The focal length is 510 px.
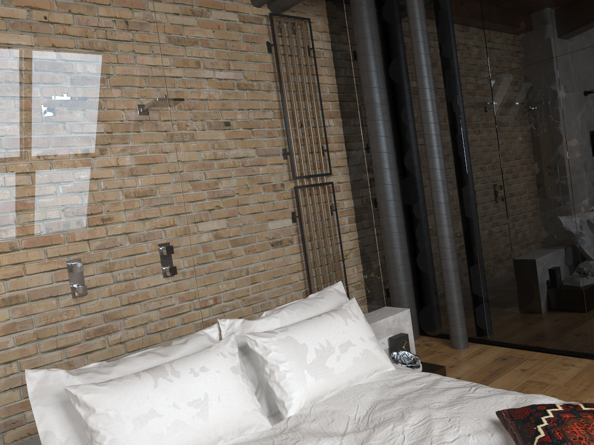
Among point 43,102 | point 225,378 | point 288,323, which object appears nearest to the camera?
point 225,378

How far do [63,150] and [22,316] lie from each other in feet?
2.42

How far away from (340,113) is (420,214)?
1373mm

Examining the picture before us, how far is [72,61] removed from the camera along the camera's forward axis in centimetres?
234

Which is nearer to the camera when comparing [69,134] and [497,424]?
[497,424]

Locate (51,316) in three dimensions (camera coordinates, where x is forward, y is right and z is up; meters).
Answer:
(2.23, -1.06, -0.41)

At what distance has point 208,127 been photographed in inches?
109

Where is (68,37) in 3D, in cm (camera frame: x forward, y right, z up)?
(234, -104, 84)

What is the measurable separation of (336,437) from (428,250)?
2622 millimetres

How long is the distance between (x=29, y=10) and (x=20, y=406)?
1695mm

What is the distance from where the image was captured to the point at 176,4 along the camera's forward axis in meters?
2.69

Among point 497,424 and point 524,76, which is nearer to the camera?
point 497,424

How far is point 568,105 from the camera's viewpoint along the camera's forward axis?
10.9ft

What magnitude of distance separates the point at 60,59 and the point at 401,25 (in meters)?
2.85

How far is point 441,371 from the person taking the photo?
3078 millimetres

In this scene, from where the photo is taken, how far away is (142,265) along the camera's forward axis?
2498 mm

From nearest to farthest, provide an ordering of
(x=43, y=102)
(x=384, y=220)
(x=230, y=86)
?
(x=43, y=102), (x=230, y=86), (x=384, y=220)

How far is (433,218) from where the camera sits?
4251mm

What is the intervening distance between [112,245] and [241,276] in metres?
0.74

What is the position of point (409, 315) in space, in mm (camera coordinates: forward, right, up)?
(3426, 751, -620)

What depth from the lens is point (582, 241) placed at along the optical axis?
11.1 feet

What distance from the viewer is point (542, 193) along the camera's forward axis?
11.6ft

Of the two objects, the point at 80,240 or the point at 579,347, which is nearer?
the point at 80,240
